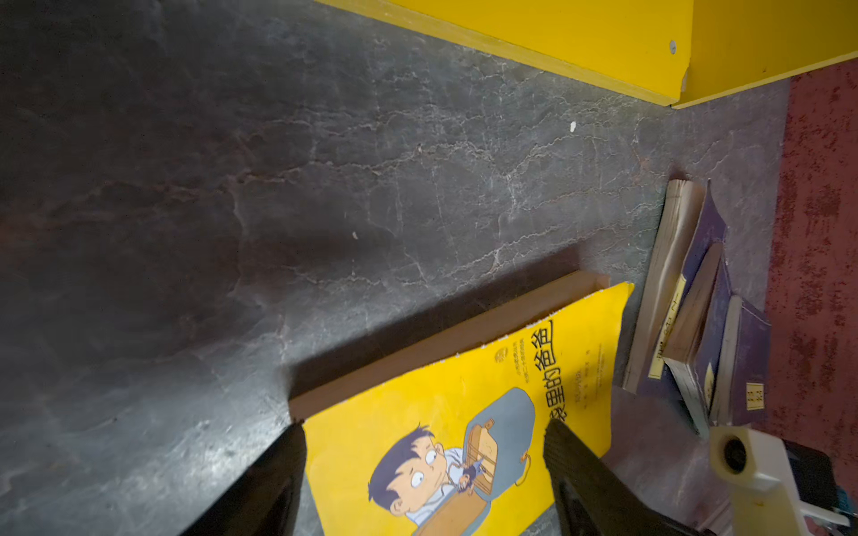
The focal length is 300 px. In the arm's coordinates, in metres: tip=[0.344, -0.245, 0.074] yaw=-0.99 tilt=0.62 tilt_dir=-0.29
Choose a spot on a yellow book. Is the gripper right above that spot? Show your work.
Yellow book: at (424, 454)
Going straight down, the gripper lands at: (373, 381)
Error right in the image ≈ 0.026 m
Error up in the image ≈ -0.042 m
Image right, in the arm's axes = (cos(yaw), sin(yaw)) = (cos(-0.99), sin(-0.99)) = (0.549, -0.836)
Image up, in the arm's axes = (-sin(yaw), cos(yaw)) = (0.836, 0.549)
Move = error right × image right + error up × image up = 0.026 × (0.549, -0.836) + (-0.042) × (0.836, 0.549) = (-0.021, -0.045) m
Target = tip + move = (0.344, -0.245) + (-0.021, -0.045) = (0.323, -0.290) m
Length of the move = √((-0.021)² + (-0.045)²) = 0.050 m
Lined up (within 0.02 m)? 0.050 ≥ 0.02, so no
